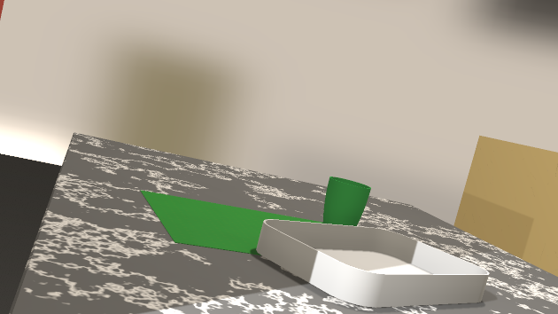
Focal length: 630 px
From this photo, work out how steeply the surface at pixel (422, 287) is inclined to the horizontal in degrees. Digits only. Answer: 90
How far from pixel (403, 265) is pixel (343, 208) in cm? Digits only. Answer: 9.9
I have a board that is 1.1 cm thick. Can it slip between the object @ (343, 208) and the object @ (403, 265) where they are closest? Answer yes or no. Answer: yes
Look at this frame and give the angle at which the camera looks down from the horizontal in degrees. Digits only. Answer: 5
